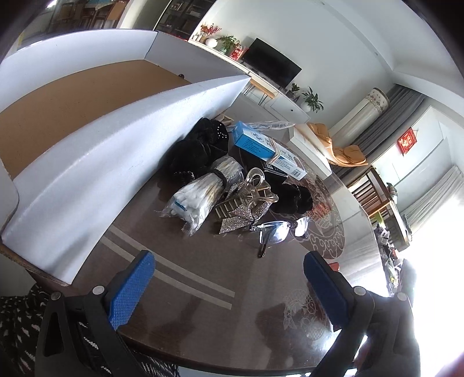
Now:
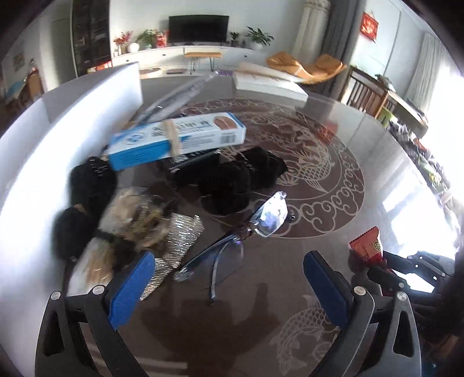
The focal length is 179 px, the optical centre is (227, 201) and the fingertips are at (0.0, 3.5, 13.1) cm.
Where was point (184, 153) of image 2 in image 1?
[272, 165]
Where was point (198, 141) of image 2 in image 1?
[284, 164]
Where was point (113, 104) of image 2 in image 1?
[229, 95]
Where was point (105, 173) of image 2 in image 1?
[222, 139]
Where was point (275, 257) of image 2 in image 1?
[294, 250]
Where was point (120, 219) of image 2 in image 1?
[231, 174]
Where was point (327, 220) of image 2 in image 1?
[320, 250]
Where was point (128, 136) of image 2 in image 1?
[252, 131]
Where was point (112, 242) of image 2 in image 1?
[224, 184]
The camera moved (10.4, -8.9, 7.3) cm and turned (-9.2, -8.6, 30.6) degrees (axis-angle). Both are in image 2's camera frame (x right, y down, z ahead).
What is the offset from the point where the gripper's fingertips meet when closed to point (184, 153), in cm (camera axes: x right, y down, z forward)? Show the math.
In image 1: (272, 165)
Lens distortion: small
With the camera's turn undone = (272, 165) rotated by (9.2, 8.6, -30.6) degrees = (268, 105)
Shift in x = 268 - 184 = 84 px
Pixels from centre = 268 - 227 = 41 px
Depth = (focal length * move right - pixels from centre * move ahead) / shift = (179 * 10.4 - 41 * 7.3) / 84 = (1861.6 - 299.3) / 84 = 1562.3 / 84 = 18.6 cm
Right of the camera: about -4.6 cm
Down from the camera: about -5.2 cm
From the fingertips = (right, down, depth) - fingertips = (-4.6, -5.2, 18.6) - (0.0, 3.5, 13.1) = (-4.6, -8.7, 5.5) cm
Between the fingers? no
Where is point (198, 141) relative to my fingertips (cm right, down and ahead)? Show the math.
In image 1: (284, 164)
Lens distortion: small
With the camera's turn undone = (284, 164) rotated by (9.2, 8.6, -30.6) degrees = (280, 96)
Shift in x = 280 - 198 = 82 px
Pixels from centre = 280 - 227 = 53 px
Depth = (focal length * move right - pixels from centre * move ahead) / shift = (179 * 10.4 - 53 * 7.3) / 82 = (1861.6 - 386.9) / 82 = 1474.7 / 82 = 18.0 cm
Right of the camera: about -3.0 cm
Down from the camera: about -6.4 cm
From the fingertips = (right, down, depth) - fingertips = (-3.0, -6.4, 18.0) - (0.0, 3.5, 13.1) = (-3.0, -9.9, 4.9) cm
Between the fingers? no
